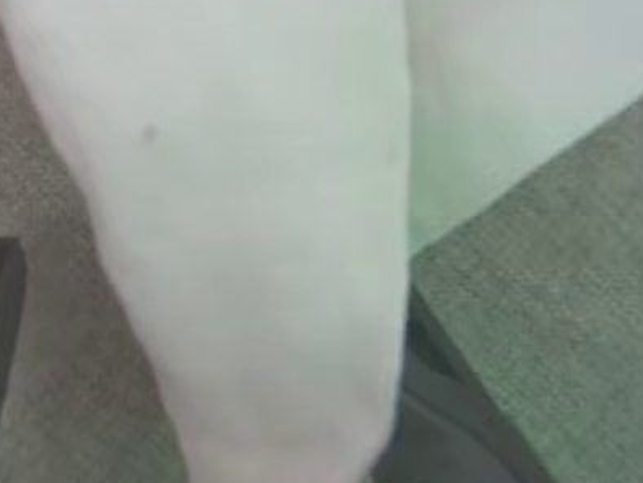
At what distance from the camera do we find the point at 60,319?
0.372ft

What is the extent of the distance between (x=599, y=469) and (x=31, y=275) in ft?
0.288

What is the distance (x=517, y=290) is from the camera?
0.425ft

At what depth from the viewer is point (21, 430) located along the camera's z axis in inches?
4.45

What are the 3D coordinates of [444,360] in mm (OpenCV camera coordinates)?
(12, 12, 88)

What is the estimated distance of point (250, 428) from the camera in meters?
0.085

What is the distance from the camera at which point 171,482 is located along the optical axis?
0.117 m

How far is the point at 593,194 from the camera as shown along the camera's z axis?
0.434 ft

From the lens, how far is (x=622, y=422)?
133mm

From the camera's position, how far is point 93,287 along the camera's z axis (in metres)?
0.114

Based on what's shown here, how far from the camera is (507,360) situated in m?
0.129

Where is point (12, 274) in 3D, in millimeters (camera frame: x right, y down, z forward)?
(-37, 4, 92)

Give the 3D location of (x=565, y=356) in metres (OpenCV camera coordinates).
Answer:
(0.035, 0.016, 0.131)
